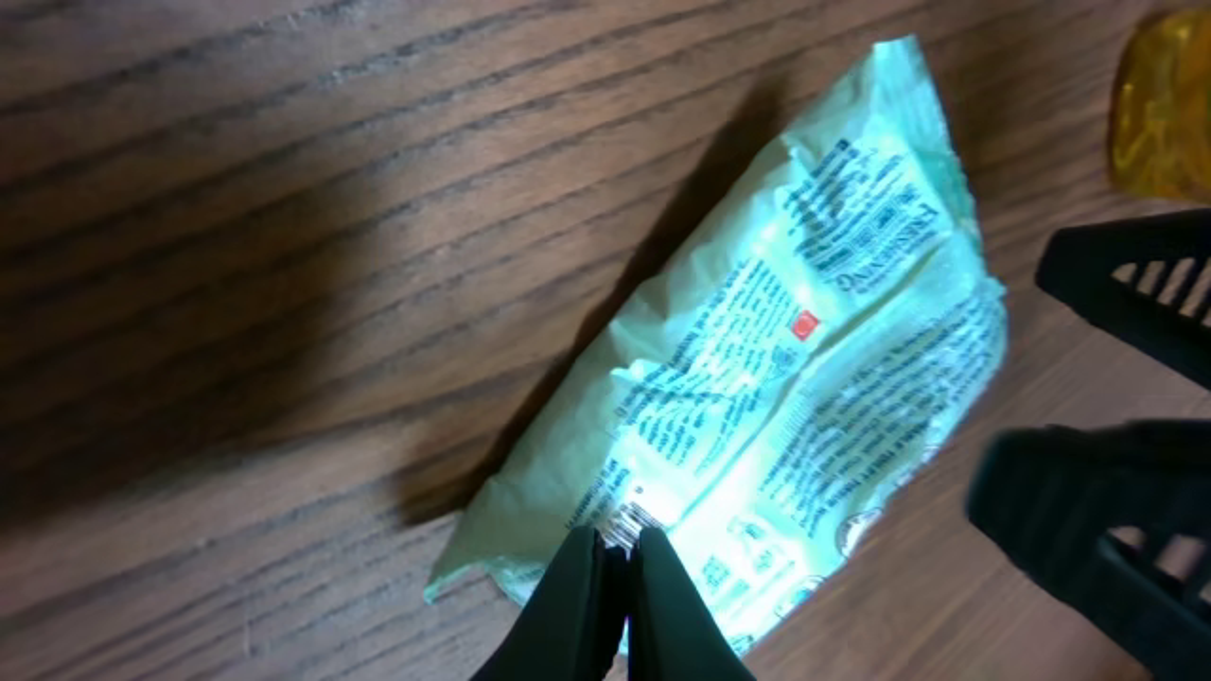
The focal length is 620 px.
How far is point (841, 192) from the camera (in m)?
0.10
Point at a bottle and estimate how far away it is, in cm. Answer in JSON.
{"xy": [1162, 87], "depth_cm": 18.3}
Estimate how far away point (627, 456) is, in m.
0.10
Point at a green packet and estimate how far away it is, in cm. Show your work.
Location: (780, 377)
Endpoints: (638, 291), (889, 496)
Span in the image = √((889 - 638)² + (496 - 291)²) = 324 px
True span ≈ 6.4 cm
Distance from the camera = focal length × true span / span in the image = 620 × 6.4 / 324 = 12.2 cm
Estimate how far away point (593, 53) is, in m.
0.10
